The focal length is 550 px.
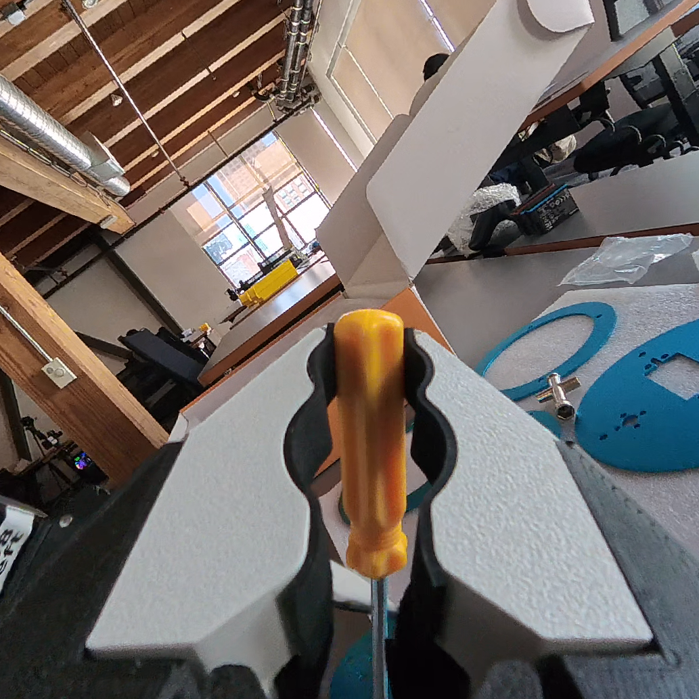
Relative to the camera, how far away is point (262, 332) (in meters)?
1.54

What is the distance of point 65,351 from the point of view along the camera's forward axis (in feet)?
8.63

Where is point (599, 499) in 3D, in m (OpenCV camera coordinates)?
(0.038, 0.023, 0.079)

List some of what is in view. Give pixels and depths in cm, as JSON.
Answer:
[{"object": "orange-handled screwdriver", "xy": [370, 446], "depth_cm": 13.1}]

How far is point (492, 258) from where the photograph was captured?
0.75 meters

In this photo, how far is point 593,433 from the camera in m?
0.27

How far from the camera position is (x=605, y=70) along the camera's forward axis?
1.63 m

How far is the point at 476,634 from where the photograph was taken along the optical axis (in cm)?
6.6

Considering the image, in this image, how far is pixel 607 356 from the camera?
0.33 m

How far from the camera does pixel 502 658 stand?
64mm

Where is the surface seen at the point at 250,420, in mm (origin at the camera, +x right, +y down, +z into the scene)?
(-17, 14, 100)
